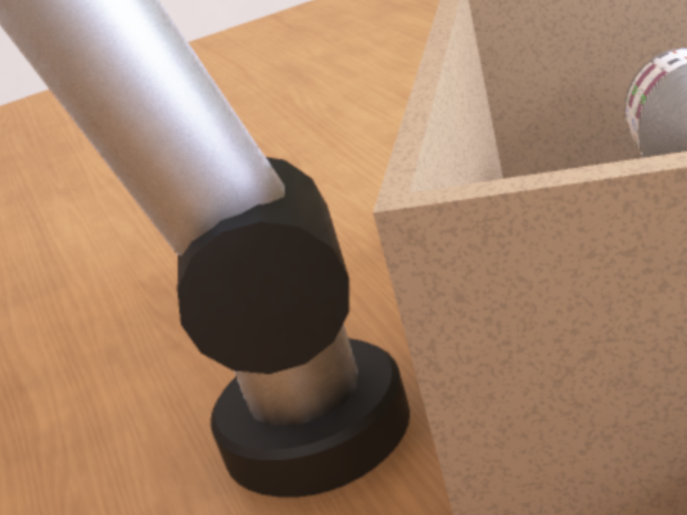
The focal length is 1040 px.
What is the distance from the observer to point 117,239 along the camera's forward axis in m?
0.97

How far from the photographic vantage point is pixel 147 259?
2.999 feet

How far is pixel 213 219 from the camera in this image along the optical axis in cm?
52.3

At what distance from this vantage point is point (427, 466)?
57.8 centimetres

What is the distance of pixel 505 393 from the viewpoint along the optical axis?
0.39 metres

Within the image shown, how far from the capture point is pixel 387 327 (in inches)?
28.22

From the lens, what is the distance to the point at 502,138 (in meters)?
0.65

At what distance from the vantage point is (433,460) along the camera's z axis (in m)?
0.58
